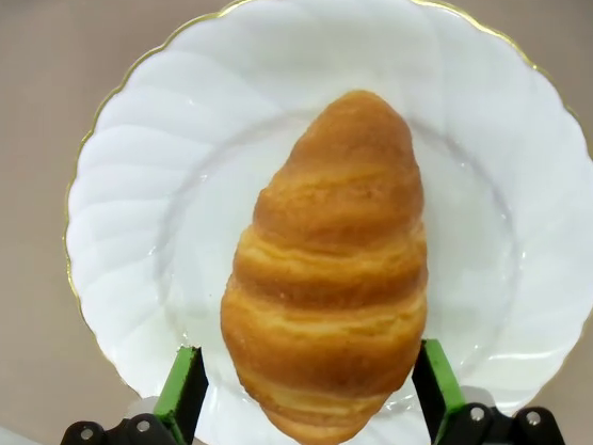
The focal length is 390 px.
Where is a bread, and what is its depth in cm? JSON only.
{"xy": [327, 267], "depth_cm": 10.4}
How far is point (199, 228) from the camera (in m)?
0.138
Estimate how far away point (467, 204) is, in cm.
12.0
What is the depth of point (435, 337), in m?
0.150
